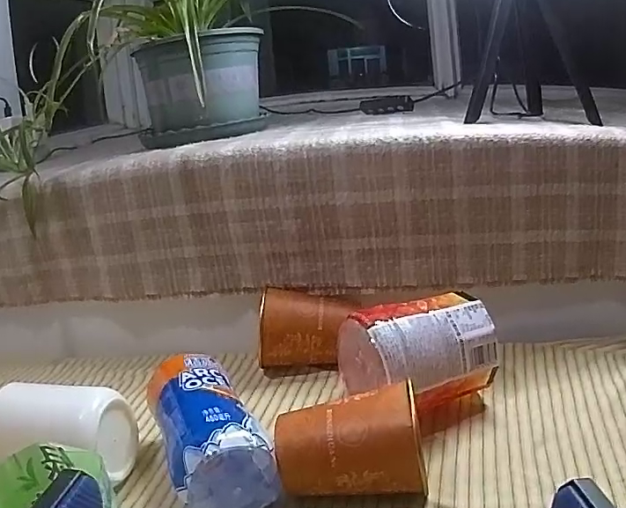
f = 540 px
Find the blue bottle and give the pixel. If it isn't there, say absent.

(211, 436)

